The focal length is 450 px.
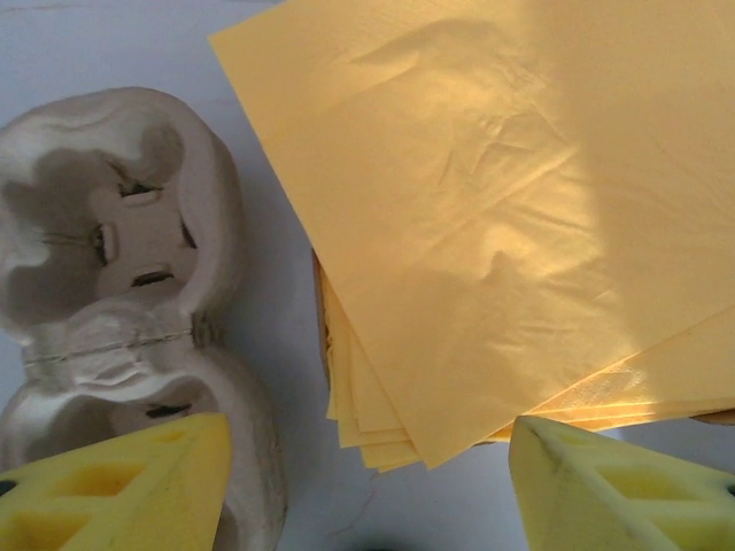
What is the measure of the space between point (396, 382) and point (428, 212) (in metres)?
0.069

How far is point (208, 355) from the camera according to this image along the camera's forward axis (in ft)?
0.572

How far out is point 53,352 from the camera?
0.175m

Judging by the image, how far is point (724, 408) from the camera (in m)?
0.171

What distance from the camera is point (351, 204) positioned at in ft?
0.605

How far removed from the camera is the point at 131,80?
0.865 feet

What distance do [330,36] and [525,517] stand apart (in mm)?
185

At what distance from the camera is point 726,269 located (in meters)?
0.178

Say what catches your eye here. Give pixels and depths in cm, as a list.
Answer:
- pulp cup carrier (103, 287): 21.6 cm

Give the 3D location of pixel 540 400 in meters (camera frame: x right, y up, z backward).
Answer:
(0.067, -0.048, -0.172)

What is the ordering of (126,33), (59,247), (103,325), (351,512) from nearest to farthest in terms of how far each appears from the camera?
(103,325), (59,247), (351,512), (126,33)

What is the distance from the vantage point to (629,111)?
0.620ft

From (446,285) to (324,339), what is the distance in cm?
5.3

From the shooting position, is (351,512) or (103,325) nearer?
(103,325)

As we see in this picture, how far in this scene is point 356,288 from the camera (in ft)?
0.596

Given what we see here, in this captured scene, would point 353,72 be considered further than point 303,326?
No

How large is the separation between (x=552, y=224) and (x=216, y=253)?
0.448ft

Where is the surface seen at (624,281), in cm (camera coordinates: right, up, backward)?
(10.5, -0.3, -18.2)
